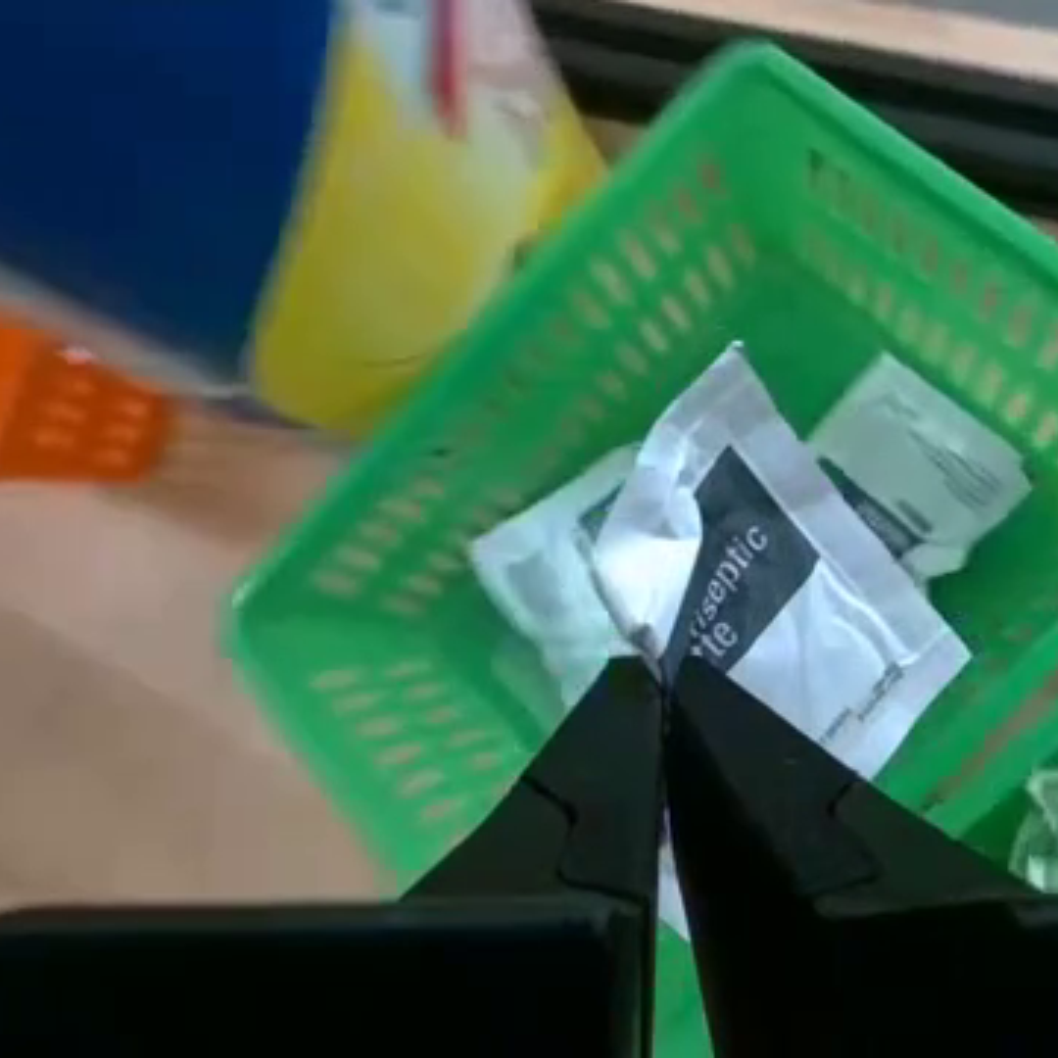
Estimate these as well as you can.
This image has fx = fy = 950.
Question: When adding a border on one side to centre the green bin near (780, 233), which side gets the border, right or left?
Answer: right

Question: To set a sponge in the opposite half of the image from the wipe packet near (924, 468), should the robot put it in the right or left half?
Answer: left

